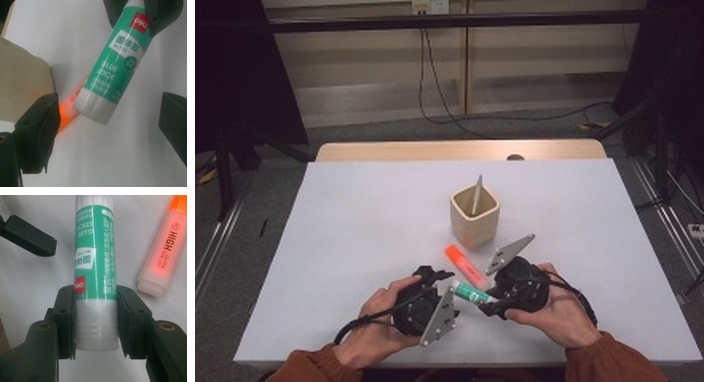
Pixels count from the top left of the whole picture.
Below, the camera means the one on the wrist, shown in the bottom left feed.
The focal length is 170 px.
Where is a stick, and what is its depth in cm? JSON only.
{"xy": [96, 272], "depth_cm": 7.8}
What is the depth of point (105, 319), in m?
0.08
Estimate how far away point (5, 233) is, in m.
0.12
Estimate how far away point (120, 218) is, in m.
0.17
